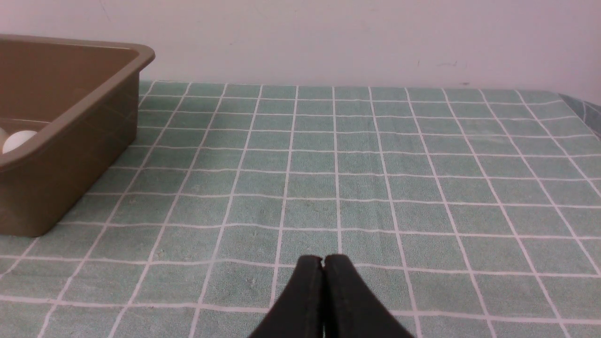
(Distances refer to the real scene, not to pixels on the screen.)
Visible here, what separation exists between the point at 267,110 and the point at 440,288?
0.31 metres

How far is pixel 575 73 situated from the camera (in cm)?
55.3

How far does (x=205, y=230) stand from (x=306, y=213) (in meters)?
0.09

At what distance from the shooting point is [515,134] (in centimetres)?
46.4

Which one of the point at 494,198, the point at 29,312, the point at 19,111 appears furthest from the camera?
the point at 19,111

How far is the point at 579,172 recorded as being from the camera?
408 mm

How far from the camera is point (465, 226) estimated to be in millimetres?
351

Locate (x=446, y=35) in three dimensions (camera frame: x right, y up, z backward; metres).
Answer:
(0.170, 0.175, -0.531)

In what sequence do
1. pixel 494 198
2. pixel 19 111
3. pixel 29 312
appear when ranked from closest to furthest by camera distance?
pixel 29 312 < pixel 494 198 < pixel 19 111

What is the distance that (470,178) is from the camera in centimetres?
40.4

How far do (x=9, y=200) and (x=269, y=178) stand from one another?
204 millimetres

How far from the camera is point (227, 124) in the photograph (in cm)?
49.4

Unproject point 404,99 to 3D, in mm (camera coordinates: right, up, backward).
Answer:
(120, 97, -535)

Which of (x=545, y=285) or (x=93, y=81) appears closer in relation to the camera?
(x=545, y=285)

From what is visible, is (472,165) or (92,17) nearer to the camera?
(472,165)

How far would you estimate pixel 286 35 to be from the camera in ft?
1.77

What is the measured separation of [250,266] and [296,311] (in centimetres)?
24.1

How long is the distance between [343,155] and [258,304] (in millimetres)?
197

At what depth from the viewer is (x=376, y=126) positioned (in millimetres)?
485

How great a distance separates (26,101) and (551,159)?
1.844 ft

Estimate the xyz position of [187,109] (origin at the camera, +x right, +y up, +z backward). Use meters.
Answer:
(-0.150, 0.083, -0.525)

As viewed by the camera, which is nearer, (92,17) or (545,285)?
(545,285)

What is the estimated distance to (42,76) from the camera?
17.87 inches
